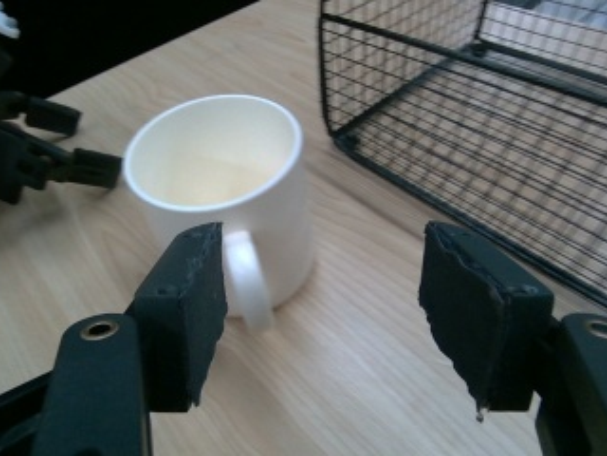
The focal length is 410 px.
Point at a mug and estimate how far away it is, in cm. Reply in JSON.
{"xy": [220, 190], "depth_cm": 24.2}
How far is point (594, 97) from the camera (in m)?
0.163
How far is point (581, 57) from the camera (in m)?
0.366
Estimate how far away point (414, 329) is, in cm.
21.6
